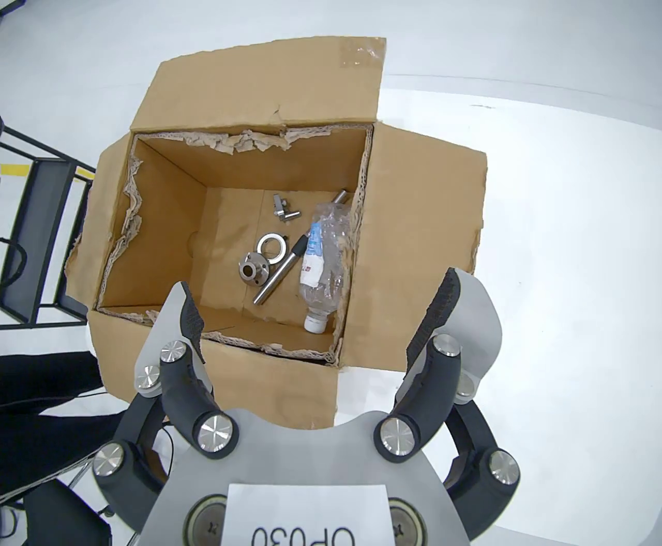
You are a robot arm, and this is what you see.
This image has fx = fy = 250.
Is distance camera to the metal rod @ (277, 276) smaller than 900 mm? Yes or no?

Yes

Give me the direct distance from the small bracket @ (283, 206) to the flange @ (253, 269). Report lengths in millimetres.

110 mm

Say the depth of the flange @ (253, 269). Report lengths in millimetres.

392 mm

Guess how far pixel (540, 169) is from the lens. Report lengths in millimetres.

334 mm

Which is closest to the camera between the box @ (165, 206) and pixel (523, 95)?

The box @ (165, 206)

